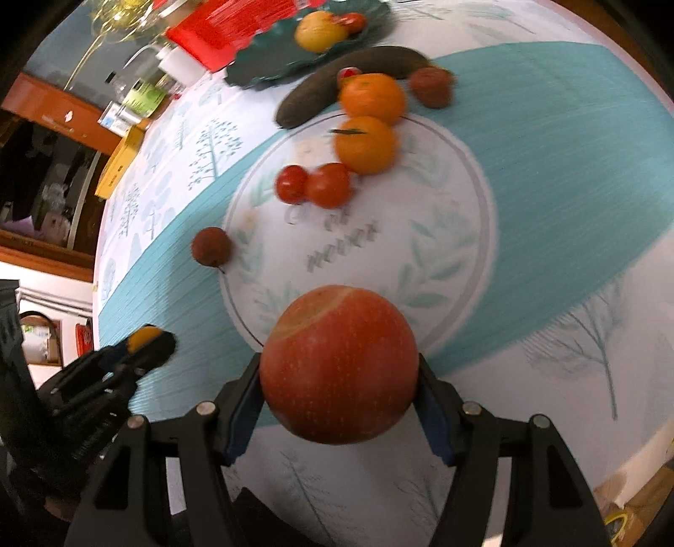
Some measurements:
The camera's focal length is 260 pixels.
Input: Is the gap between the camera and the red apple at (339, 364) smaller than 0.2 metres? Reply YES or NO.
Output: YES
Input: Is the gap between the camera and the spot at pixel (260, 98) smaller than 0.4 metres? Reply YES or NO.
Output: YES
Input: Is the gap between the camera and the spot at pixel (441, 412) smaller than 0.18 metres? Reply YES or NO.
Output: YES
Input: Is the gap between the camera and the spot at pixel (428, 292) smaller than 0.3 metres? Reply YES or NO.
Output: YES
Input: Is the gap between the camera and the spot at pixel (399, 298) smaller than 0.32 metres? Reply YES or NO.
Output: YES
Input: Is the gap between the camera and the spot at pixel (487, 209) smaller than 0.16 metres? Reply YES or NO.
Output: YES
